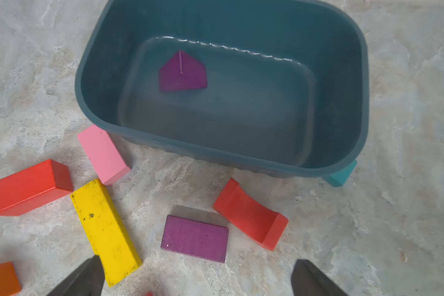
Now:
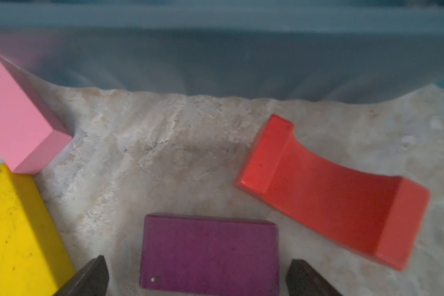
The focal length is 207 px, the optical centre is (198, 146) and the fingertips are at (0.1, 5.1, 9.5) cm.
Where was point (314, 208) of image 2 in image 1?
[245, 222]
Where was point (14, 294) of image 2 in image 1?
[103, 242]
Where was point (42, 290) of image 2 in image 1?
[117, 240]
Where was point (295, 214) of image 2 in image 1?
[236, 224]
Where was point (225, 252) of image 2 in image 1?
[202, 237]
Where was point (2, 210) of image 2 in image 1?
[96, 201]
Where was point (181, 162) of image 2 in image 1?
[186, 191]
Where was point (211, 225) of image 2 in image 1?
[198, 224]
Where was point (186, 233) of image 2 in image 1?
[186, 226]
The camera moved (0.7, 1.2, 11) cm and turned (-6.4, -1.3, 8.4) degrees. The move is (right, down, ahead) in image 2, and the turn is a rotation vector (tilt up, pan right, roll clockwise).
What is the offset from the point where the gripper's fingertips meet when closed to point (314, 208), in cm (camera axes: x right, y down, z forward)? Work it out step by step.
Same point in image 1: (245, 222)
Lens distortion: small
With the camera's turn undone = (245, 222) rotated by (6.4, 1.3, -8.4) degrees = (257, 189)
Parallax in x = 257 - 314 = -57 px
Pixels from centre = 257 - 198 = 59 px
Depth = (focal length * move right - pixels from centre * move ahead) / parallax = (207 * 0.7 - 59 * 11) / (-57) = (144.9 - 649) / (-57) = -504.1 / (-57) = 8.8 cm
Right of the camera: about 5.0 cm
Down from the camera: about 2.4 cm
From the fingertips = (right, down, depth) - fingertips = (5.0, 2.4, 8.8) - (0.1, 5.1, 9.5) = (4.9, -2.7, -0.7) cm
Between the fingers? no
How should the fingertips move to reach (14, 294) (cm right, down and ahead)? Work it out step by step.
Same point in image 1: (103, 242)
Lens distortion: small
With the camera's turn undone = (103, 242) rotated by (6.4, 1.3, -8.4) degrees = (125, 226)
Parallax in x = 125 - 14 = 111 px
Pixels from centre = 125 - 198 = -73 px
Depth = (focal length * move right - pixels from centre * move ahead) / parallax = (207 * 0.7 - (-73) * 11) / 111 = (144.9 - (-803)) / 111 = 947.9 / 111 = 8.5 cm
Right of the camera: about -7.6 cm
Down from the camera: about 5.7 cm
From the fingertips = (right, down, depth) - fingertips = (-7.6, 5.7, 8.5) - (0.1, 5.1, 9.5) = (-7.7, 0.6, -1.0) cm
Between the fingers? no
